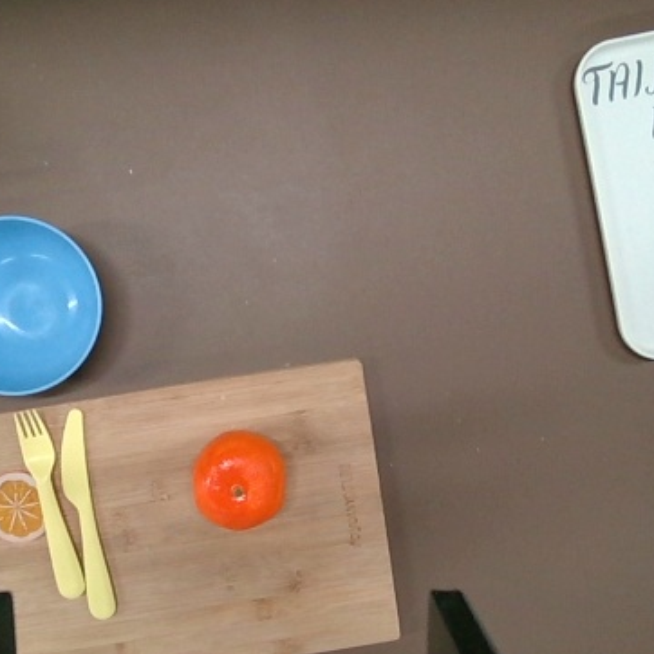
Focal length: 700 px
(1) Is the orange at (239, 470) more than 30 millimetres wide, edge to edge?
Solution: Yes
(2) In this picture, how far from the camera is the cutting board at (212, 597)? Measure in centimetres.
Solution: 57.6
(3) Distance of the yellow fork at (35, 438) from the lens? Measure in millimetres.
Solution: 564
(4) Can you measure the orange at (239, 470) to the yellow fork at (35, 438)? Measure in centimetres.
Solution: 17.5
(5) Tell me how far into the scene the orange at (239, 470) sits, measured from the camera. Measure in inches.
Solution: 20.2
